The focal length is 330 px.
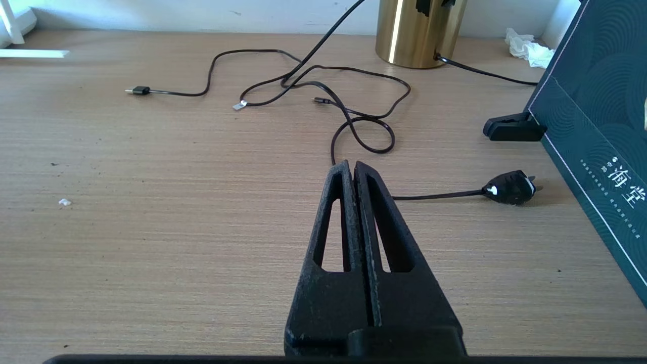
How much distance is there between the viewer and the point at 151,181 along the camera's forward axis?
0.332 metres

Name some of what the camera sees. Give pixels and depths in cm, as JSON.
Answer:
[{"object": "dark box", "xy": [596, 101], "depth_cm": 30.2}]

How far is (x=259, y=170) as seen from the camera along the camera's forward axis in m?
0.343

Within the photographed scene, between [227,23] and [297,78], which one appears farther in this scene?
[227,23]

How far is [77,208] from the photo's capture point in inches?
12.16

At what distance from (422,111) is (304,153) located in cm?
17.0

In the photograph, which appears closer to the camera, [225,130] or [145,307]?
[145,307]

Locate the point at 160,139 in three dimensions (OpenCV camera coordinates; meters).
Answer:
(-0.191, -0.051, 0.378)

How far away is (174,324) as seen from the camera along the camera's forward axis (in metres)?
0.236

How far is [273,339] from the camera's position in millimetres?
229

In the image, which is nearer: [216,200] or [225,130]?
[216,200]

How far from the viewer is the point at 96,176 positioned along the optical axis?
33.8cm

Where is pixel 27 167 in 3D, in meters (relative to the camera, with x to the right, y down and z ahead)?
(-0.318, -0.017, 0.346)

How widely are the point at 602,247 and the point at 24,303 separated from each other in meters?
0.479

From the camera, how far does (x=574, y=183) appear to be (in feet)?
1.082

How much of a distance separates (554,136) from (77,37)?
29.17 inches

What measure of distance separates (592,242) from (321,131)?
288 mm

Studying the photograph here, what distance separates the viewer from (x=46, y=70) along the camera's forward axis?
482 millimetres
